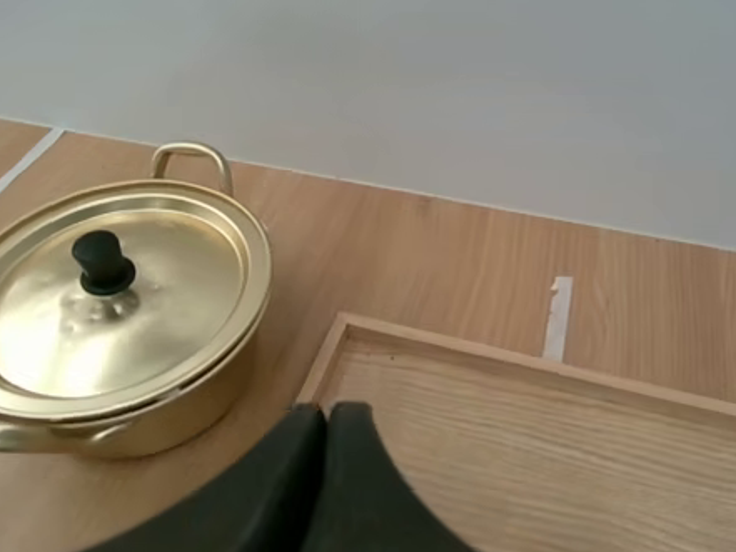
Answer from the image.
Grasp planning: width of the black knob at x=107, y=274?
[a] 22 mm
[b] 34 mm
a
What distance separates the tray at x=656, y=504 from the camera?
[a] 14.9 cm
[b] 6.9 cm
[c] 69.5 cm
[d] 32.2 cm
d
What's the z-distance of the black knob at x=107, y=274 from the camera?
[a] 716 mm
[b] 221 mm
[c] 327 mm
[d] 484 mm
c
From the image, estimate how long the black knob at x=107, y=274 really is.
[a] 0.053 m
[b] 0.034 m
b
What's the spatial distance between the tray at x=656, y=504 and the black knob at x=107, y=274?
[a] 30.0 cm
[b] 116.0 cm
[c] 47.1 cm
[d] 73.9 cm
a
